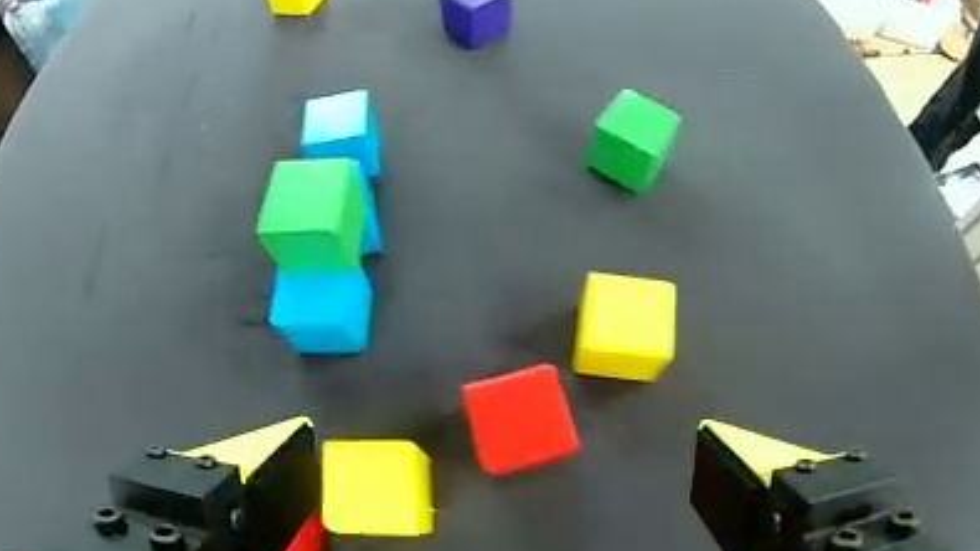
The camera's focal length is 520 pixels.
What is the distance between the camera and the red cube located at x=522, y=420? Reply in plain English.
Relative to the camera, the red cube located at x=522, y=420 sits at a depth of 0.159 m.

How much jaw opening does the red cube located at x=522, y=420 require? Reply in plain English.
The width across the red cube located at x=522, y=420 works out to 0.033 m.

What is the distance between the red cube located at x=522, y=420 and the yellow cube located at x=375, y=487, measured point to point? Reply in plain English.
The vector from the red cube located at x=522, y=420 to the yellow cube located at x=375, y=487 has a length of 0.051 m.

